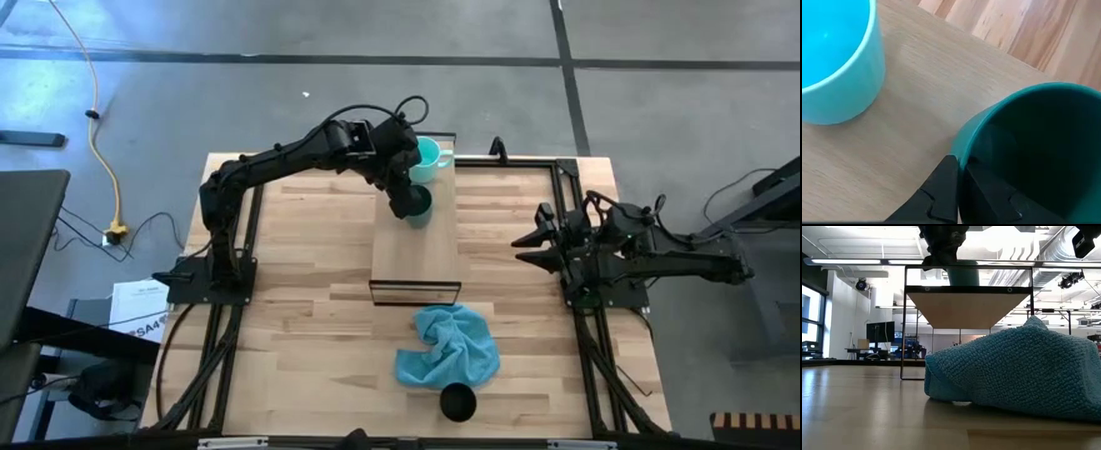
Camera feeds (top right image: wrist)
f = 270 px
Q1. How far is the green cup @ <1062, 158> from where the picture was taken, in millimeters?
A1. 147 mm

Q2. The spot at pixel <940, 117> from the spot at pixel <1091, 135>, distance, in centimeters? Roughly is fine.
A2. 12 cm

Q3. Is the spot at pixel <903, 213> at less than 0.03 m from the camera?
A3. no

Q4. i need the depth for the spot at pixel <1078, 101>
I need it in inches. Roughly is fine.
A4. 5 in

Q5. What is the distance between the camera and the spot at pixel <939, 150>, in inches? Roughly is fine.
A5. 8 in

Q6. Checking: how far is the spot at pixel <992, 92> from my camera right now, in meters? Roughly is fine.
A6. 0.23 m

